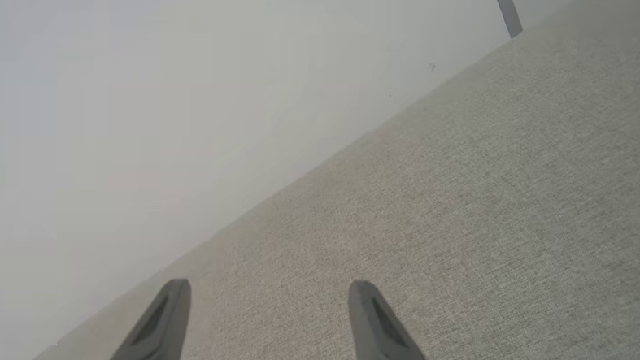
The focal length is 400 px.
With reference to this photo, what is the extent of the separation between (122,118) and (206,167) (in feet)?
0.45

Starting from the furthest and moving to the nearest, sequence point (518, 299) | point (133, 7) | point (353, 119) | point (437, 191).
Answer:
point (353, 119)
point (133, 7)
point (437, 191)
point (518, 299)

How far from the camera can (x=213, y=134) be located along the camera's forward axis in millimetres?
580

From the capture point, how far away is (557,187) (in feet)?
0.77

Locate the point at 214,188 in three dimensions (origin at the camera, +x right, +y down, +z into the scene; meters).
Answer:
(-0.164, 0.014, 0.617)

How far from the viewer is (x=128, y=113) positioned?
0.54 metres

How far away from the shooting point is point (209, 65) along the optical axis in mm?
536

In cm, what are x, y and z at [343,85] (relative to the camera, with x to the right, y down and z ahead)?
(3.0, -12.8, 58.0)

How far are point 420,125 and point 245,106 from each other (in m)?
0.28

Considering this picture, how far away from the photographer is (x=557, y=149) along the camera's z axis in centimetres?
25.8

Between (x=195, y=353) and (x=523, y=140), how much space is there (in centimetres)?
27.2

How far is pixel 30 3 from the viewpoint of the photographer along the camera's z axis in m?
0.46

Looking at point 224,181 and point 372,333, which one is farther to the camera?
point 224,181

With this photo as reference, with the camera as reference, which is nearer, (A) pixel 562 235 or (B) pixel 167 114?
(A) pixel 562 235

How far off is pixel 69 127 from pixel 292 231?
15.63 inches

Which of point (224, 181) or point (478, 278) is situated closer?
point (478, 278)

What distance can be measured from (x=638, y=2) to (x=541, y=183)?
20.6 cm

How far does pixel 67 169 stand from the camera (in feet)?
1.84

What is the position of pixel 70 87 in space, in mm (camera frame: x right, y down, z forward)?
(-333, -126, 512)

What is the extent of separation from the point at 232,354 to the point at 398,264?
0.417 feet

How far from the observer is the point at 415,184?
301mm

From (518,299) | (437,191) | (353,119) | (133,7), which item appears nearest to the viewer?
(518,299)

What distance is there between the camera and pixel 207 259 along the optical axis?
406 millimetres
